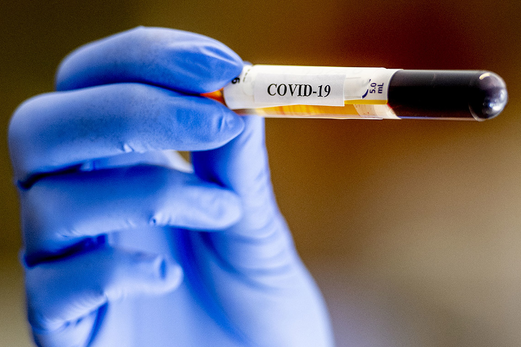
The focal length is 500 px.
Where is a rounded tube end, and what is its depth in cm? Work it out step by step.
Location: (487, 96)
Endpoints: (482, 120), (493, 73)
Size in pixels = √((493 - 482)² + (120 - 73)²) = 48 px
Physical size ≈ 1.2 cm
Distance = focal length · physical size / size in pixels = 500 · 1.2 / 48 = 12.5 cm
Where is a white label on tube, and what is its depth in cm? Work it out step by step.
Location: (306, 85)
Endpoints: (225, 88), (387, 84)
Size in pixels = √((387 - 225)² + (88 - 84)²) = 162 px
Physical size ≈ 4.6 cm
Distance = focal length · physical size / size in pixels = 500 · 4.6 / 162 = 14.2 cm
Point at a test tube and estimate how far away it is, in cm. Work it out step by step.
Location: (364, 92)
Endpoints: (204, 94), (506, 96)
Size in pixels = √((506 - 204)² + (96 - 94)²) = 302 px
Physical size ≈ 8.3 cm
Distance = focal length · physical size / size in pixels = 500 · 8.3 / 302 = 13.7 cm
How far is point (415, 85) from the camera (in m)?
0.13
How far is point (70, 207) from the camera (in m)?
0.17
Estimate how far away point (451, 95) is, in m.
0.12
